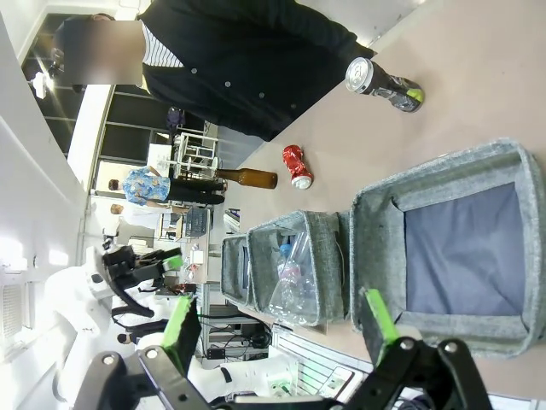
Question: The spot at pixel (241,322) is how far from the camera, in centimetres?
Answer: 237.8 cm

Question: If you stretched a string from the spot at pixel (127,389) straight to the spot at pixel (31,313), how long would it be, in centimetres?
Answer: 352.7 cm

Question: Determine the distance from the spot at pixel (190,90) to the spot at pixel (241,322). [centimetres]
Answer: 200.5 cm

Question: Along the viewing direction, how far away is the spot at pixel (323,116), in centimetres?
Answer: 73.3 cm

